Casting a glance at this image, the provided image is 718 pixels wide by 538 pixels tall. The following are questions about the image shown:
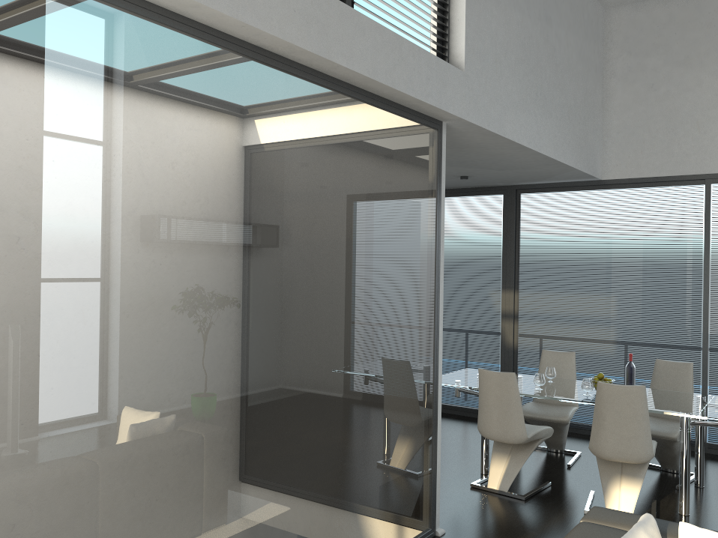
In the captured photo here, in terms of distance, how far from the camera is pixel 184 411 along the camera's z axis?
260 cm

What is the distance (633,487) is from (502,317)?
9.98ft

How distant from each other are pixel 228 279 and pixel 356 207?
1001 millimetres

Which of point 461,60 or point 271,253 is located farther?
point 461,60

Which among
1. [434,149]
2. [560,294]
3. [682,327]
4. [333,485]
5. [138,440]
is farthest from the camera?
[560,294]

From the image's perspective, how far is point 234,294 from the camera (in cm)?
281

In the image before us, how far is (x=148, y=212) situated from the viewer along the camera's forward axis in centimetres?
245

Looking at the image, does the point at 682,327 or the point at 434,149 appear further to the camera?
the point at 682,327

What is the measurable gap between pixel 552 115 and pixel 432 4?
75.1 inches

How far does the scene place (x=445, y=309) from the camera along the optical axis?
26.3 ft

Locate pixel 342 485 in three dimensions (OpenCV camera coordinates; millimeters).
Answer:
(-88, 1129, 3476)

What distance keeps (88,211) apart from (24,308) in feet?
1.25

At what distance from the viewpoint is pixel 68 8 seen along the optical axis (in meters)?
2.17

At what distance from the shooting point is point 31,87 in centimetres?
208

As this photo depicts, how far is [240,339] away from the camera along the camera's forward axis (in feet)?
9.33

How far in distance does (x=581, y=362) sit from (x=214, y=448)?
17.3ft

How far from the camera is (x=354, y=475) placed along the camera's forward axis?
11.7ft

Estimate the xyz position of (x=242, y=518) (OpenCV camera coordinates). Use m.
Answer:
(-0.50, 1.07, 2.87)

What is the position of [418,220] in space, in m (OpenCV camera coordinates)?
(0.37, -0.30, 4.10)

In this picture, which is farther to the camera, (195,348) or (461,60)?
(461,60)

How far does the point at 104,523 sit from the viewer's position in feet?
7.60

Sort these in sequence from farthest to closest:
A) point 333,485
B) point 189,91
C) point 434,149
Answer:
1. point 434,149
2. point 333,485
3. point 189,91

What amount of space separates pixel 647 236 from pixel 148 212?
5.68 m
